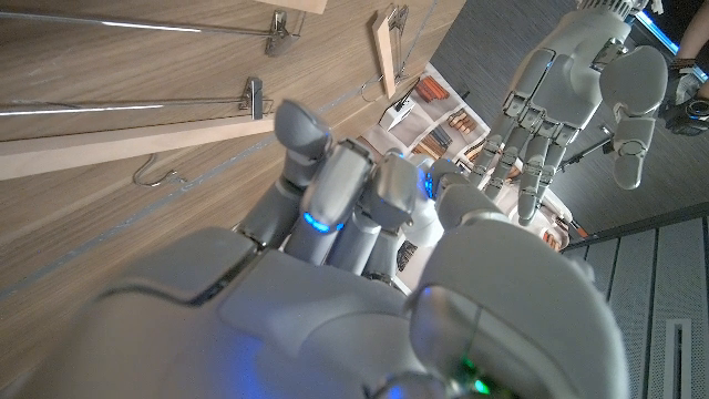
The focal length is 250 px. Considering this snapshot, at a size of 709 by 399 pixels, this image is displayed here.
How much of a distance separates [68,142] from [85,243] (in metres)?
0.179

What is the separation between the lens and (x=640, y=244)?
1.601m

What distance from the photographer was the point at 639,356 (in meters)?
1.163

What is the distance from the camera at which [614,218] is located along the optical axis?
1.743 m

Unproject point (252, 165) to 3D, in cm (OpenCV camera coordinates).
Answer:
(-21.2, -7.7, 48.5)

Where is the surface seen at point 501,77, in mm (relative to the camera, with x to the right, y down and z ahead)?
(996, -848, 1728)

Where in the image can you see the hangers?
(166,140)

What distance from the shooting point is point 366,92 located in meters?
0.640

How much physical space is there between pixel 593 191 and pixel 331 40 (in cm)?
216.3

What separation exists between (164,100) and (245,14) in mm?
119

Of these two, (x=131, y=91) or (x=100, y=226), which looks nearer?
(x=131, y=91)

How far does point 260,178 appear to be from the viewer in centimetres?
55.8

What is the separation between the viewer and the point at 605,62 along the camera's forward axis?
24.5 centimetres

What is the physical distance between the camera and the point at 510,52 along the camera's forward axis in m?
1.635

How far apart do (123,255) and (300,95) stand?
0.377 meters

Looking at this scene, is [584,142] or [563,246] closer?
[563,246]

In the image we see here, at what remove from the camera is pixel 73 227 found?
0.293 meters

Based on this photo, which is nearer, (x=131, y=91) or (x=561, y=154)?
(x=131, y=91)
